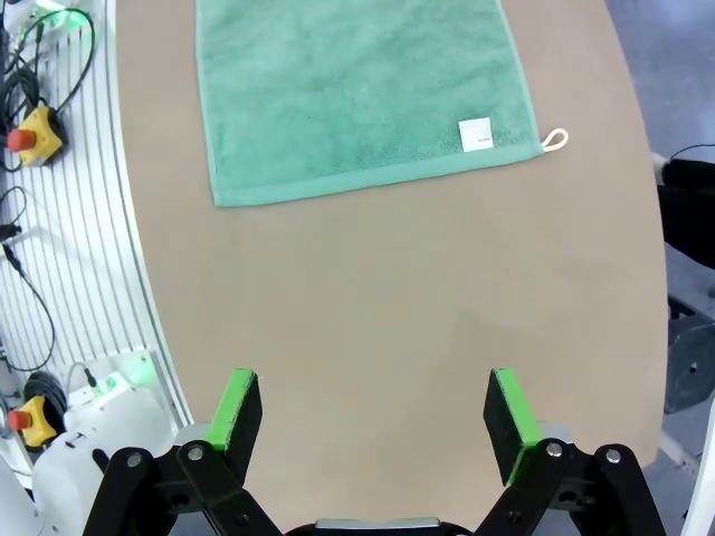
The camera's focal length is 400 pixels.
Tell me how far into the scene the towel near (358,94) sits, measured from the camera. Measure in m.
About 0.378 m from the camera.
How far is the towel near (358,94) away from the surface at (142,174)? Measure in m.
Looks like 0.252 m.
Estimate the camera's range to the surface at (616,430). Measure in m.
It's about 0.423 m away.
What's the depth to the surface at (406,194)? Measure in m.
0.393 m, roughly.
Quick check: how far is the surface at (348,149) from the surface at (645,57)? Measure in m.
I get 1.559 m.
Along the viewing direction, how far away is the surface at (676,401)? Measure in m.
The depth is 0.884 m.
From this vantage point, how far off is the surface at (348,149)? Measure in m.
0.387 m or so.
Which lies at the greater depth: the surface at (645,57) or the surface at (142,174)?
The surface at (645,57) is farther.
